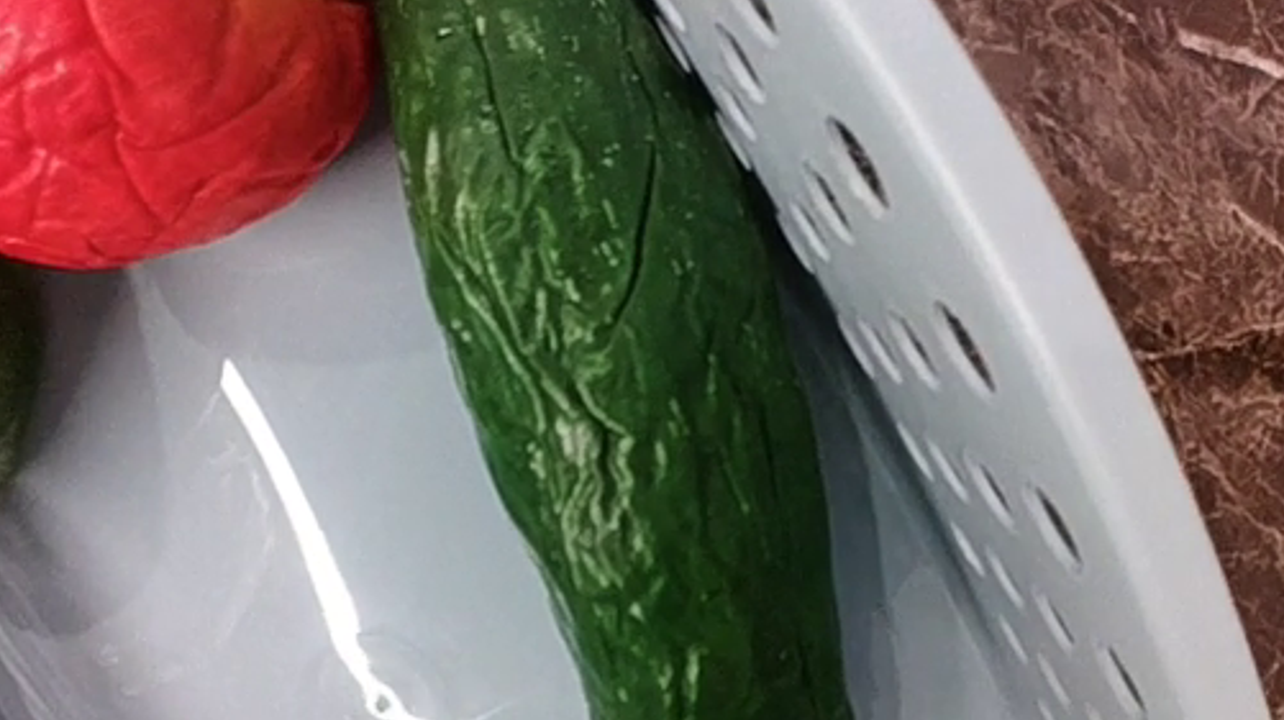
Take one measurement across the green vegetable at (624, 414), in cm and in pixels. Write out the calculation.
Physical size: about 3.6 cm
Opposite edges: (487, 461), (790, 358)
Apparent size = sqrt((790 - 487)^2 + (461 - 358)^2) = 320 px
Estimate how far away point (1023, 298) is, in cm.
4.7
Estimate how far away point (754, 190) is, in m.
0.103
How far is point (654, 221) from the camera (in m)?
0.091
